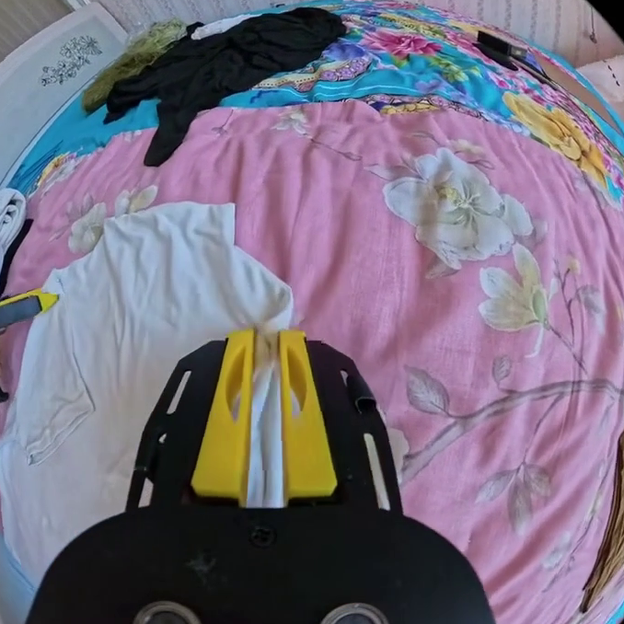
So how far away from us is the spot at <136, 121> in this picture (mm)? 334 millimetres
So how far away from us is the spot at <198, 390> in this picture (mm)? 78 millimetres
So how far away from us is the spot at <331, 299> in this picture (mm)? 174 millimetres
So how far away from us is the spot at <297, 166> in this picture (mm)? 210 millimetres
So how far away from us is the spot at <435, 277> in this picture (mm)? 168 millimetres
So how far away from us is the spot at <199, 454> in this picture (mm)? 59 millimetres
